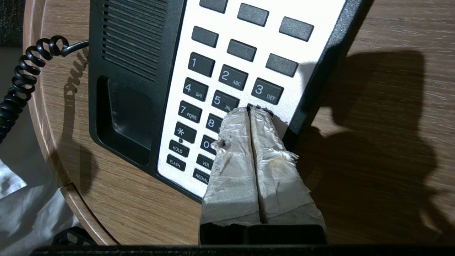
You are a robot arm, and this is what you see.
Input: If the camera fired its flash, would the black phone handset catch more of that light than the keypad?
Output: no
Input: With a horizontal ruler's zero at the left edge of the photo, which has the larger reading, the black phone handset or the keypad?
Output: the keypad
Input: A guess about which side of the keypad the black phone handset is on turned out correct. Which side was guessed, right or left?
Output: left
